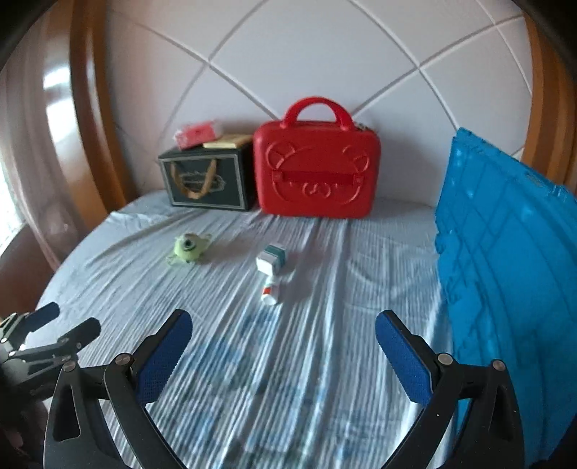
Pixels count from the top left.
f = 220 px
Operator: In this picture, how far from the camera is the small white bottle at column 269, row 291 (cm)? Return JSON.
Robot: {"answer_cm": 37.4}
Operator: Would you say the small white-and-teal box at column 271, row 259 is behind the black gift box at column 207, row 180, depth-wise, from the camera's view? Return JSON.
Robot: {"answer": false}
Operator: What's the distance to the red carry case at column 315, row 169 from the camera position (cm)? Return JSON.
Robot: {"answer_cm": 47.0}
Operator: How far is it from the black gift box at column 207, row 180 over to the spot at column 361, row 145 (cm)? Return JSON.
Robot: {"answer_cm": 39.4}
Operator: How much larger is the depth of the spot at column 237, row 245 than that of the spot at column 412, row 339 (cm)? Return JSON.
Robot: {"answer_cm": 43.1}
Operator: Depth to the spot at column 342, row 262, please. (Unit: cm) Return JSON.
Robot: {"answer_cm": 45.5}
